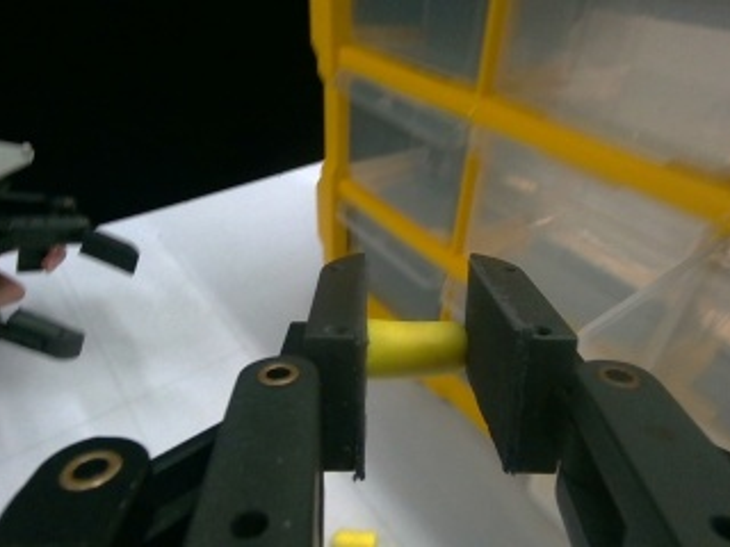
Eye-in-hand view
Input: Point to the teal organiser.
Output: I don't see the teal organiser anywhere in the frame.
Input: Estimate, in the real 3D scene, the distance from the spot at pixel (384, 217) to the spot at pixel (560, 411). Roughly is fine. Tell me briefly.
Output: roughly 27 cm
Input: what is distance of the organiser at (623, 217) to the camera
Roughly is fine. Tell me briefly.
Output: 20 cm or so.
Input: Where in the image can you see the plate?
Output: This image doesn't seem to have a plate in it.
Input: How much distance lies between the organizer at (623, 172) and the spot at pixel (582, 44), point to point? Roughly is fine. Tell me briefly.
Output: Looks like 6 cm.
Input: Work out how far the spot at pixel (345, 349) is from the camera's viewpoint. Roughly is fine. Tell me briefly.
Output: Close to 7 cm.
